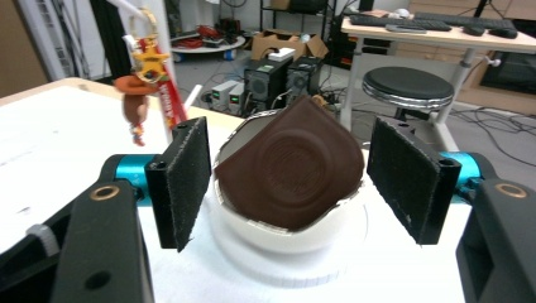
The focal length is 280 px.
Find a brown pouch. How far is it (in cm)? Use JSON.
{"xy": [292, 172], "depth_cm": 21.2}
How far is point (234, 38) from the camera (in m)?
3.108
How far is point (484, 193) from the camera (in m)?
0.065
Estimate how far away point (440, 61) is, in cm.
159.5
